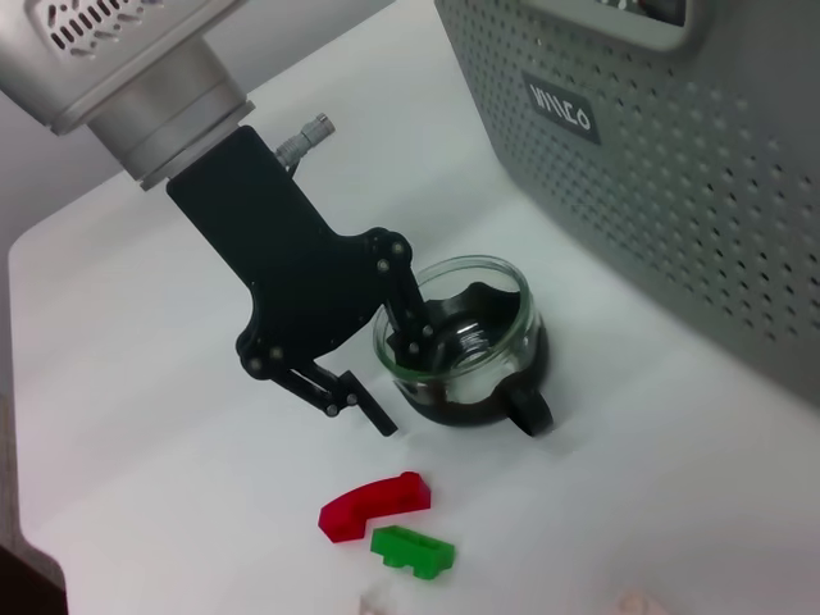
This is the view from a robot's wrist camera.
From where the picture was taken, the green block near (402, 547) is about 317 mm away.
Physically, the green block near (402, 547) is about 35 mm in length.
